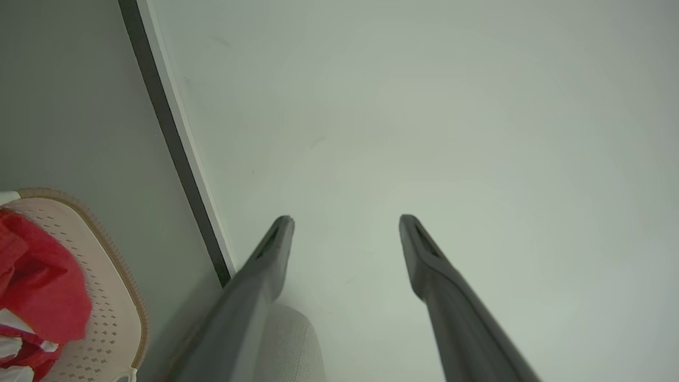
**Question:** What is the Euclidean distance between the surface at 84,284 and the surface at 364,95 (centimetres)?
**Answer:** 55.9

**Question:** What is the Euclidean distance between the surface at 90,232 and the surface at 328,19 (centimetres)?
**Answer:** 50.2

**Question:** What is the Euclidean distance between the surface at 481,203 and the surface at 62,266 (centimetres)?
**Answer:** 76.5

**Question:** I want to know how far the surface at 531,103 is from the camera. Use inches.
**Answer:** 19.7

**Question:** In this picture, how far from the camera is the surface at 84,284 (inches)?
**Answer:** 13.6

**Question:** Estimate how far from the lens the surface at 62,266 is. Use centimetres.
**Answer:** 31.6

